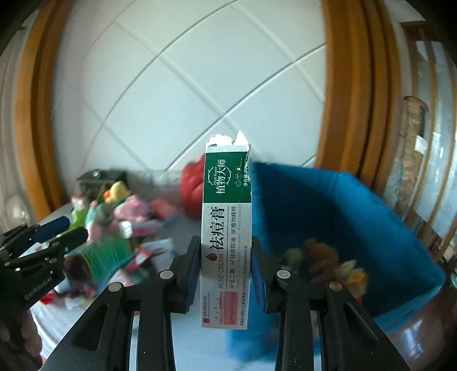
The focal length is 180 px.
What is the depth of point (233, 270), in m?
0.102
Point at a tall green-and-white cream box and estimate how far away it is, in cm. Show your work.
Position in the image: (225, 234)
Edge pixels: (201, 229), (251, 231)
Size in pixels = sqrt((251 - 201)**2 + (231 - 229)**2) = 50 px
Real size ~ 3.1 cm
Distance = focal length * real size / size in pixels = 180 * 3.1 / 50 = 11.2 cm
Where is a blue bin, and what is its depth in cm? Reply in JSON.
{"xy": [357, 214], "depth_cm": 45.3}
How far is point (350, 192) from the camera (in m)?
0.507
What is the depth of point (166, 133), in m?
0.716
